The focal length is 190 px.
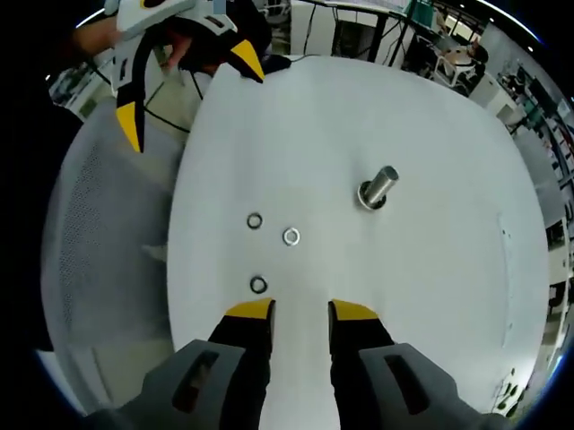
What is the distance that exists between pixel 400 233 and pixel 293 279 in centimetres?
13.6

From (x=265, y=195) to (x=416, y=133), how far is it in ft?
0.914

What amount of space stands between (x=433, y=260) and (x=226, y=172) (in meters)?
0.289

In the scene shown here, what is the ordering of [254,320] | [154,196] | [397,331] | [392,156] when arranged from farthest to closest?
[392,156]
[154,196]
[397,331]
[254,320]

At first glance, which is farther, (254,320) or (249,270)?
(249,270)

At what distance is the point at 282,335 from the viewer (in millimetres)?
169

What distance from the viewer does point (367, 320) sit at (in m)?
0.078

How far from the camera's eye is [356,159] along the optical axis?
0.234 meters

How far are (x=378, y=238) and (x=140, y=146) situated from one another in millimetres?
258

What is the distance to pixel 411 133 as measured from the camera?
257 mm

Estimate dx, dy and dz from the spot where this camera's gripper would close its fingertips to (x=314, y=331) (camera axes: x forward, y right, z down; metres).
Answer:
(0.045, 0.017, 0.053)

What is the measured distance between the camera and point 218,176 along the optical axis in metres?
0.224

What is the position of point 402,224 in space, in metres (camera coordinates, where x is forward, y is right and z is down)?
(0.207, 0.133, 0.006)

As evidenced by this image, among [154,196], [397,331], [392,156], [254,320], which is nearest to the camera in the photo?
[254,320]

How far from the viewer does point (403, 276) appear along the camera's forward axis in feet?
0.614

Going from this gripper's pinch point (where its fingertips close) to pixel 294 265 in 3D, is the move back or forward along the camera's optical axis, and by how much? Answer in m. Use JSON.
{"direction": "forward", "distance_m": 0.067}

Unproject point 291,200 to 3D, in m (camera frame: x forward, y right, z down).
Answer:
(0.215, -0.003, -0.022)

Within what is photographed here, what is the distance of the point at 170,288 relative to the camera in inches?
7.11

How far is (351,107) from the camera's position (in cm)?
26.9

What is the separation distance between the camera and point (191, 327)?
16.8 cm

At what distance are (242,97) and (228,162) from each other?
0.147 metres

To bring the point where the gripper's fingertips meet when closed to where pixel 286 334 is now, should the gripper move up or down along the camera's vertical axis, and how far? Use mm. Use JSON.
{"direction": "down", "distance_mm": 56}

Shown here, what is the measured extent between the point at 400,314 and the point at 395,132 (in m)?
0.269

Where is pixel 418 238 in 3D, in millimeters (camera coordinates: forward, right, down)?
(201, 156, 24)

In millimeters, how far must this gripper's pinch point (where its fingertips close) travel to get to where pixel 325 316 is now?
69

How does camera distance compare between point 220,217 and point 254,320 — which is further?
point 220,217

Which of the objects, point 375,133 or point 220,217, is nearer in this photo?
point 220,217
